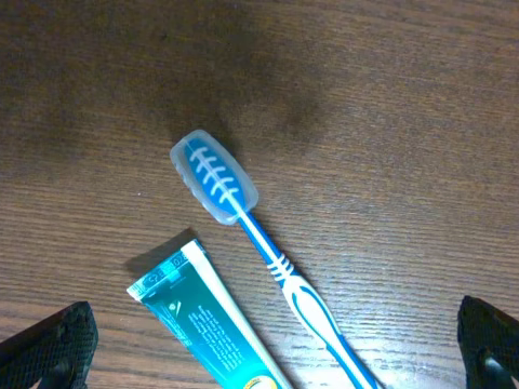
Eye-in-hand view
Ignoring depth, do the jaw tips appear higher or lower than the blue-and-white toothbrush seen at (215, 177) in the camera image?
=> lower
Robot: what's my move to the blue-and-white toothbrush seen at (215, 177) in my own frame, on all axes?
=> 18 mm left, 23 mm up and 47 mm forward
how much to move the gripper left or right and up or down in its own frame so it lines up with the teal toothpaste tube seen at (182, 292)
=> 34 mm left and 27 mm down
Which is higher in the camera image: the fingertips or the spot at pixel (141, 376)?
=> the fingertips
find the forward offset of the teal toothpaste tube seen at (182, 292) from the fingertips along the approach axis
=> 43 mm
